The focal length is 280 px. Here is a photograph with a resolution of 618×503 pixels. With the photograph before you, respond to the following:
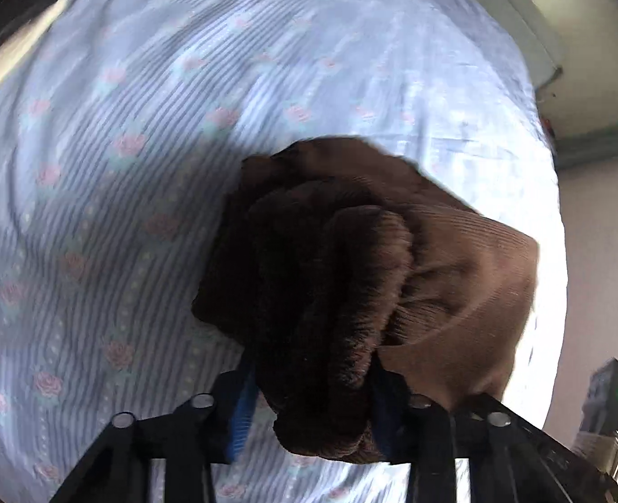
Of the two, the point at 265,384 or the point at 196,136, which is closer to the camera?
the point at 265,384

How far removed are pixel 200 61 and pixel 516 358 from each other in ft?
1.885

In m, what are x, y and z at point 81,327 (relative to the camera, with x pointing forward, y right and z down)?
(0.123, -0.140, 0.042)

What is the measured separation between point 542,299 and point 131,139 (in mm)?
686

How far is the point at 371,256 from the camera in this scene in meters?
0.093

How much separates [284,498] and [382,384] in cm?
18.1

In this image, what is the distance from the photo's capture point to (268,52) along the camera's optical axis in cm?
21.0

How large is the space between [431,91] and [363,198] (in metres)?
0.324

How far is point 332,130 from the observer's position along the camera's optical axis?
223mm

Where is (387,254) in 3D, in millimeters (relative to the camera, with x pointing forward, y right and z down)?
(92, 27, 1)

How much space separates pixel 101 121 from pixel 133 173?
0.187ft

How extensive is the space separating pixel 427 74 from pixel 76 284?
1.539 ft

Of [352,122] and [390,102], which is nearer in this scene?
[352,122]

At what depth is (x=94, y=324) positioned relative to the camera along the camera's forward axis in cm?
12.7

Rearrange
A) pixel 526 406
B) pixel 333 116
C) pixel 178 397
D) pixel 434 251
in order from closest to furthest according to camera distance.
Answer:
pixel 434 251 < pixel 178 397 < pixel 333 116 < pixel 526 406

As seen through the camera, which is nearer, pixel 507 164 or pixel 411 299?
pixel 411 299

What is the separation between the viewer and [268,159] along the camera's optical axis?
6.40 inches

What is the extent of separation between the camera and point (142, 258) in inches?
5.80

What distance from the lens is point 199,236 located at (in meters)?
0.165

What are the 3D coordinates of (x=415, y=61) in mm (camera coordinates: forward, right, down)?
(317, 154, -286)

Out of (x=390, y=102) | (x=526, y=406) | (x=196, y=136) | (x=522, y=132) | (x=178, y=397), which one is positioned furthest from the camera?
(x=522, y=132)

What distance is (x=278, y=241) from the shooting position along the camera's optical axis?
0.122 m

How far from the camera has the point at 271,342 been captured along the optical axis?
4.51 inches
